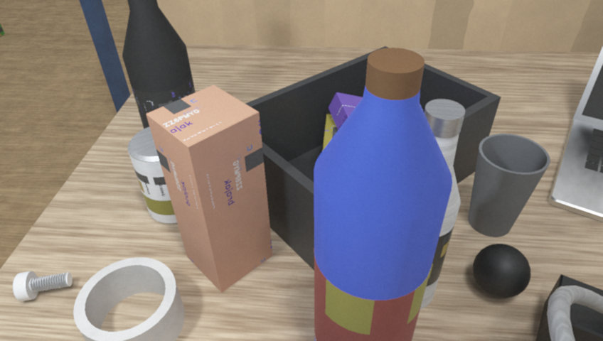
By my estimate, the cup near (503, 185) is 19.2 inches from the camera.
The scene depth at point (224, 200) is 16.8 inches.
A straight line from the box near (215, 182) to the cup near (503, 185) would be 12.1 inches long.
From the viewpoint of this photo, the bolt near (34, 285) is 19.1 inches away.
Out of the box near (215, 182) and point (487, 111), closest to the camera is the box near (215, 182).
From where the picture was taken, point (578, 165) is about 24.8 inches away.
Between point (252, 105) and point (367, 163), the nearer to the camera turns out to be point (367, 163).
Relative to the camera, point (141, 336) sits at a depth of 16.1 inches.
